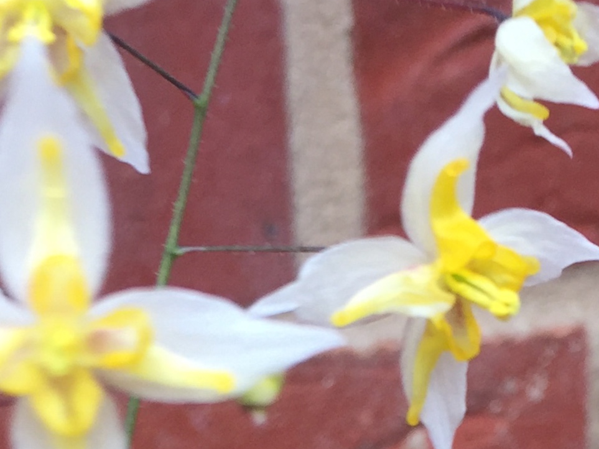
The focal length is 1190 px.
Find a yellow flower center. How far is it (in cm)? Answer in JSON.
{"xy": [448, 285], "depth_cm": 12.6}
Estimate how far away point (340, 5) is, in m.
0.18
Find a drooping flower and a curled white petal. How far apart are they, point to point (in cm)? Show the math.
Drooping flower: pixel (438, 270), depth ≈ 12.5 cm
Curled white petal: pixel (213, 341), depth ≈ 11.2 cm
Offset in the image plane ≈ 2.3 cm
Depth offset = 12.5 - 11.2 = 1.3 cm
Distance = √(offset in the image plane² + depth offset²) = √(2.3² + 1.3²) = 2.6 cm
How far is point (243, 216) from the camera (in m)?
0.18
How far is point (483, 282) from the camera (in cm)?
12.6
